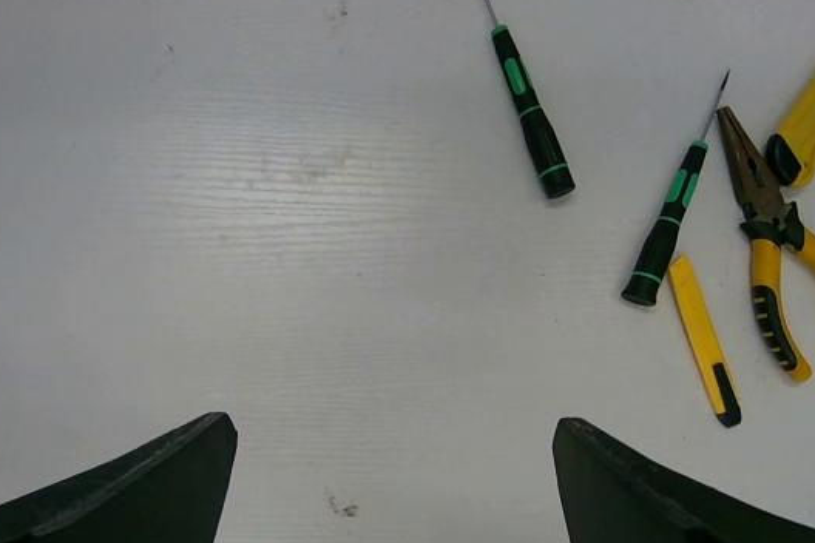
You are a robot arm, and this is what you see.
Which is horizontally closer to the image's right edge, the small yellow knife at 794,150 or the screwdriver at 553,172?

the small yellow knife

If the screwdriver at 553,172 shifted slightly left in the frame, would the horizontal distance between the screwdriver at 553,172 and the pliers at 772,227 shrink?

no

